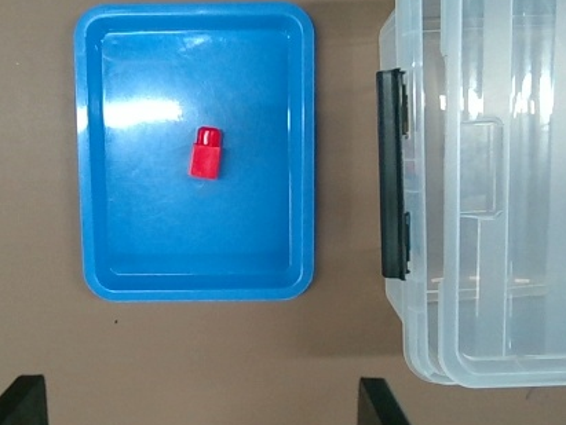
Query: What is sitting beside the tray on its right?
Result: A clear plastic container with a black latch is next to the tray.
Query: Compute the depth of the small red block at [208, 153] in camera coordinates. Report lengths in cm. Number only.
Result: 58.5
Query: Let me know the depth of the spot at [106, 403]. Report lengths in cm. Number only.
Result: 64.1
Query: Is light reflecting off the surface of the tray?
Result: Yes, there are bright reflections on the tray's shiny surface.
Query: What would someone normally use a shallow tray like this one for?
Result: It is normally used for holding or carrying small items.
